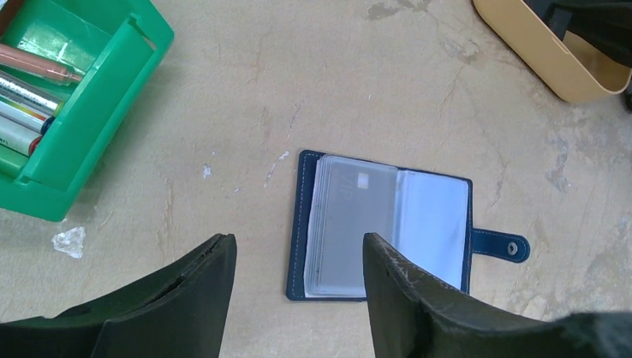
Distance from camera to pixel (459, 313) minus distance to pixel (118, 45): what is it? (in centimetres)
-11.4cm
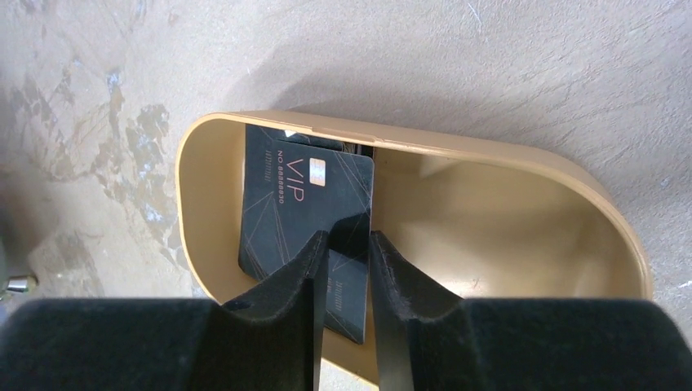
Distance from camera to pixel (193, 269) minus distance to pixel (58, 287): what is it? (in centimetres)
-23.7cm
